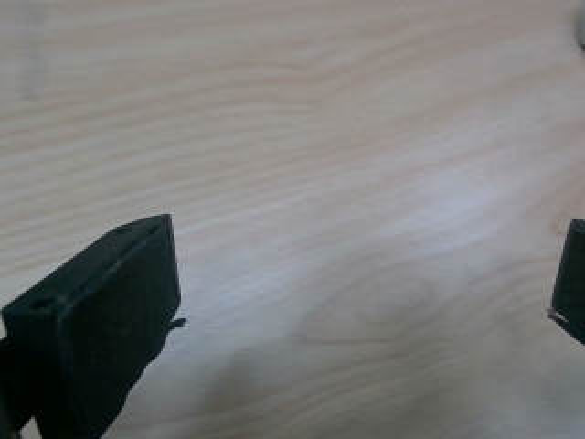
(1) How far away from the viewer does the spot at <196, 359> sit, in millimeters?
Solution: 116 mm
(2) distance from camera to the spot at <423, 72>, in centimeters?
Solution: 18.6 cm
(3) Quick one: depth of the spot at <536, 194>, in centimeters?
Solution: 14.3 cm
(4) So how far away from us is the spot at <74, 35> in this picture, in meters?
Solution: 0.210 m
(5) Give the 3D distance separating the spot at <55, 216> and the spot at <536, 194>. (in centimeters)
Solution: 17.6 cm
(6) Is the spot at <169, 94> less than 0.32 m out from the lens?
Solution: Yes
